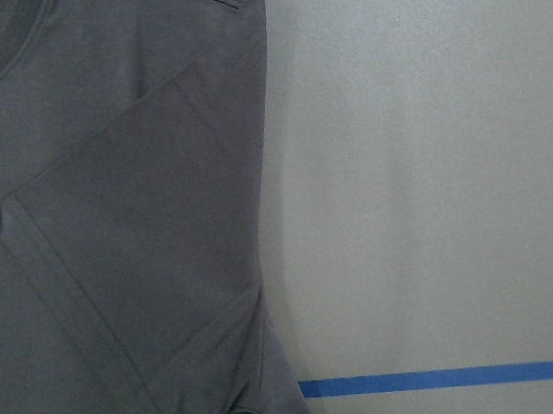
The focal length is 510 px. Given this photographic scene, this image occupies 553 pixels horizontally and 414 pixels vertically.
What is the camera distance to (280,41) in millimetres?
301

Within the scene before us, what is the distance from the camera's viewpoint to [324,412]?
0.954 ft

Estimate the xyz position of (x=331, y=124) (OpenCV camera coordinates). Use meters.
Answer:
(0.032, -0.048, 0.296)

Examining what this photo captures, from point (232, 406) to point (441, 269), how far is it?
0.461 feet

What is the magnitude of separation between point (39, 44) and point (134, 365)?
0.200 metres

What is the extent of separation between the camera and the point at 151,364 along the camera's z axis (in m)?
0.297

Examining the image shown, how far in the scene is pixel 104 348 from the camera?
301 millimetres

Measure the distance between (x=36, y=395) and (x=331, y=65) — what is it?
0.257 meters

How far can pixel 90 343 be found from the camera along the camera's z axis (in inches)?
11.89

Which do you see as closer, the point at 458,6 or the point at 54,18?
the point at 458,6

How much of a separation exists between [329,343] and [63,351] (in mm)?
153

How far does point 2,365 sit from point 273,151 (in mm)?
201

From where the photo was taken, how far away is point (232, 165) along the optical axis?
300 millimetres

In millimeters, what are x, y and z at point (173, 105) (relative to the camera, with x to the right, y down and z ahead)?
(-61, -60, 305)

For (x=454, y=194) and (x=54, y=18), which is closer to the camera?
(x=454, y=194)

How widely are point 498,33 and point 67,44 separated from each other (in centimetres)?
25.6

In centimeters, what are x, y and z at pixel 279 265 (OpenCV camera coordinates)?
(0.2, 3.3, 29.6)

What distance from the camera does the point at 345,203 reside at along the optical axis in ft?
0.962

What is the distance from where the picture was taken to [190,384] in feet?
0.969

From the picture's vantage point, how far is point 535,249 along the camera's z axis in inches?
11.09

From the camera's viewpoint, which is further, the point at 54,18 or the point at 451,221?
the point at 54,18
